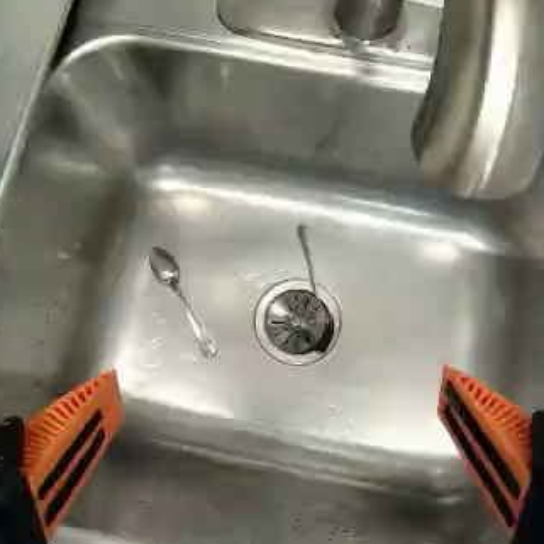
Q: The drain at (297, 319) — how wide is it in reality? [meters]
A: ~0.11 m
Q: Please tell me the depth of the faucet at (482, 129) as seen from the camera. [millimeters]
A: ~149 mm
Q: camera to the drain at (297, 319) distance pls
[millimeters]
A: ~537 mm
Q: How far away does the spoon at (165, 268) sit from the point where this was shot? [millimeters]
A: ~530 mm
